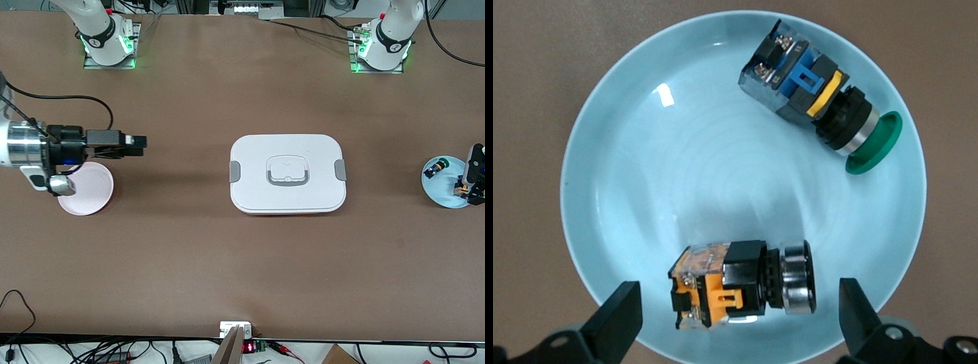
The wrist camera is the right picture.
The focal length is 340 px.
[INFO] the green cap at (877, 146) width, estimated (mm): 12
[INFO] dist the orange switch at (729, 286) to the light blue plate at (655, 173) (mm): 72
[INFO] the green cap at (877, 146) max extent (mm): 36
